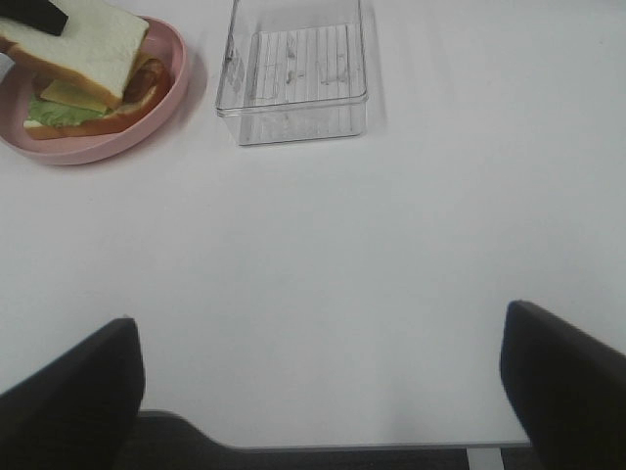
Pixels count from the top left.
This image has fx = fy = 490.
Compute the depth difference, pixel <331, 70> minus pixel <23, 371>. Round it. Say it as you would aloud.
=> fifteen centimetres
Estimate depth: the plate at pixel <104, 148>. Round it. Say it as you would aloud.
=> forty-four centimetres
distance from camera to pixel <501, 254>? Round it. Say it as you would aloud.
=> thirty-six centimetres
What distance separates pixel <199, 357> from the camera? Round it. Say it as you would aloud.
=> thirty-four centimetres
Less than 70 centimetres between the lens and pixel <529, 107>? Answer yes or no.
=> yes
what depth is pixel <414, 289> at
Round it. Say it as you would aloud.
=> thirty-five centimetres
